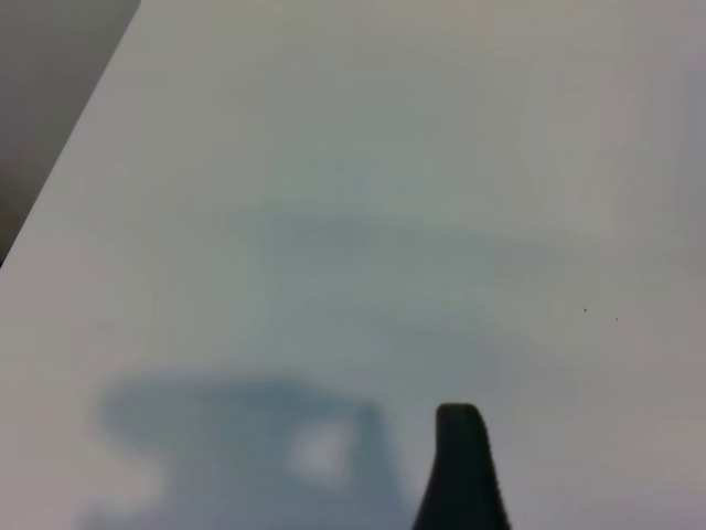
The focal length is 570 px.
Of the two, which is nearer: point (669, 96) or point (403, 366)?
point (403, 366)

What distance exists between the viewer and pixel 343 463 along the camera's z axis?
0.741 ft

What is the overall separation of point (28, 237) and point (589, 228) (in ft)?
0.905

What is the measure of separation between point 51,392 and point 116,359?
0.027 metres

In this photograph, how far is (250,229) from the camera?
28.3cm

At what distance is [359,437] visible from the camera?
0.757 ft

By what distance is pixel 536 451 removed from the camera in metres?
0.230

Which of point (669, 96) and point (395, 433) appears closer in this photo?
point (395, 433)

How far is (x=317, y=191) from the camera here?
0.974 ft

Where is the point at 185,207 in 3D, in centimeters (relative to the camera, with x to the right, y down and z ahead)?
(-8.8, -2.2, 28.9)

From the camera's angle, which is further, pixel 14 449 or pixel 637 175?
pixel 637 175

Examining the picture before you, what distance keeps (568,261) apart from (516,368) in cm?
6.4

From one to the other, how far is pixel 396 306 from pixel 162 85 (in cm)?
19.4

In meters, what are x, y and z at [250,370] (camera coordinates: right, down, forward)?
(-0.047, 0.051, 0.244)

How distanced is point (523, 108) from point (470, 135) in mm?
39

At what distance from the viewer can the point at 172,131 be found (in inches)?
12.44

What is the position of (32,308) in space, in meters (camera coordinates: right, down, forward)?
(-0.146, 0.026, 0.257)

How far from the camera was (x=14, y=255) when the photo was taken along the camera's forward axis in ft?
0.889

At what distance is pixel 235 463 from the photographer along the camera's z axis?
0.225 meters

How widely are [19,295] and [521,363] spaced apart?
0.742 ft

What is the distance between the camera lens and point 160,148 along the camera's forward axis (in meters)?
0.309
